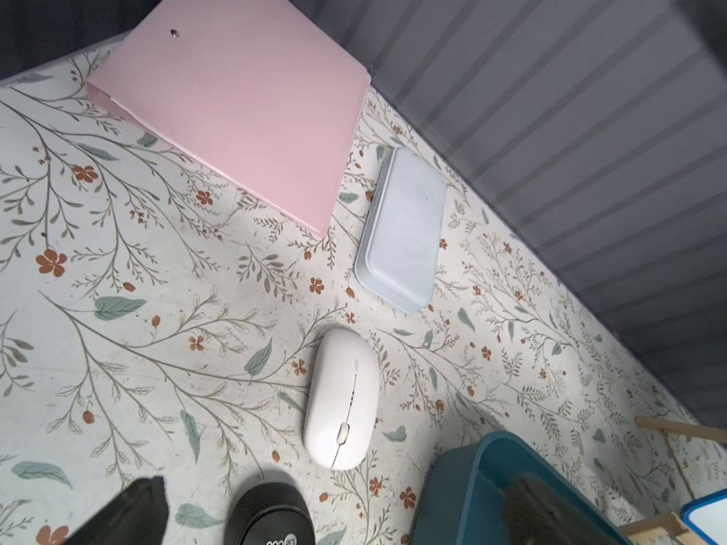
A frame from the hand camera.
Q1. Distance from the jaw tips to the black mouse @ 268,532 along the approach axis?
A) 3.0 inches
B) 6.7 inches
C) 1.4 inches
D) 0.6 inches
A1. A) 3.0 inches

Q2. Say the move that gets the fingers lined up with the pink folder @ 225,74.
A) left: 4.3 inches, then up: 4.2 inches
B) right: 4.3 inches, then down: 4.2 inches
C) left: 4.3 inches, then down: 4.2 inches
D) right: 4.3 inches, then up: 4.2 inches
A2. A) left: 4.3 inches, then up: 4.2 inches

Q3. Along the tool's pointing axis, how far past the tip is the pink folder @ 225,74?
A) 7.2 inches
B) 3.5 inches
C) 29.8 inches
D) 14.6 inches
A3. D) 14.6 inches

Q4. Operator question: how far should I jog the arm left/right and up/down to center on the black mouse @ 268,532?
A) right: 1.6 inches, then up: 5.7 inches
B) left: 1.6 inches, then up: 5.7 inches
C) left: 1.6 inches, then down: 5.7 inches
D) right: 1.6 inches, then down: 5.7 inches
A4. C) left: 1.6 inches, then down: 5.7 inches

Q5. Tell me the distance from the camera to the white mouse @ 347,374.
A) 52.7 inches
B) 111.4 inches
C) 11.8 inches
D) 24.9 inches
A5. C) 11.8 inches

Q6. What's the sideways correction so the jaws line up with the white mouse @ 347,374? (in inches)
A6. Right: 0.5 inches.

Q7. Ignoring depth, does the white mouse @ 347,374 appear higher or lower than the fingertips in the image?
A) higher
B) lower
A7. A) higher

